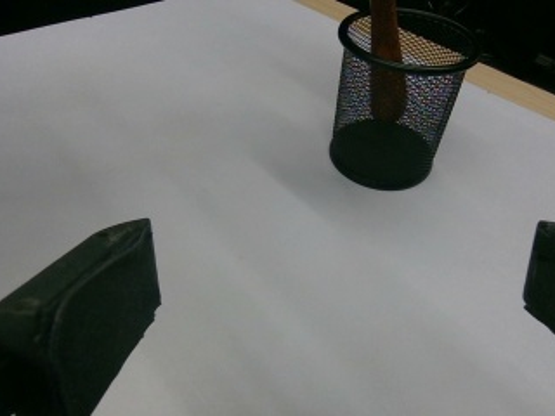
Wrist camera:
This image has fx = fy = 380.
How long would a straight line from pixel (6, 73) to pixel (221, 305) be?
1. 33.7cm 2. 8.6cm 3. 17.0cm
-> 1
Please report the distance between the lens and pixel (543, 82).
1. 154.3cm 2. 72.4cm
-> 1
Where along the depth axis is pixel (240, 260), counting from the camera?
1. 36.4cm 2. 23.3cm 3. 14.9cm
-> 2
